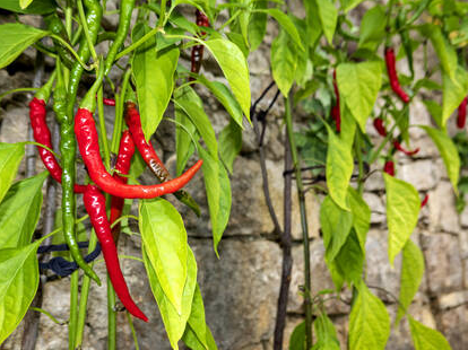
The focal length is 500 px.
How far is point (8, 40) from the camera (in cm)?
34.2
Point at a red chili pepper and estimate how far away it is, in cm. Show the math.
Location: (109, 247)
Edge pixels: (88, 185), (145, 321)
Size in pixels = √((145 − 88)² + (321 − 185)²) = 147 px
Actual size ≈ 10.6 cm
Depth = focal length × actual size / size in pixels = 500 × 10.6 / 147 = 36.1 cm
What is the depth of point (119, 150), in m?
0.382
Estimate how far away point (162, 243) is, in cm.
33.2
